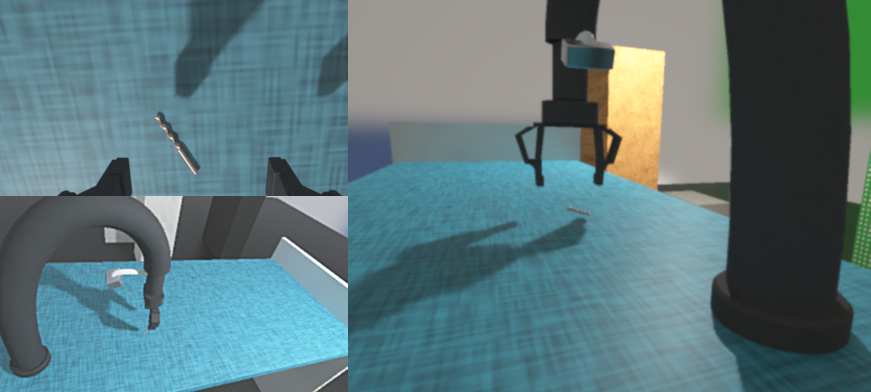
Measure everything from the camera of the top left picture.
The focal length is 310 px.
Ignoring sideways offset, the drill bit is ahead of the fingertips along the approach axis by 0.04 m.
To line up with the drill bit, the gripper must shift left.
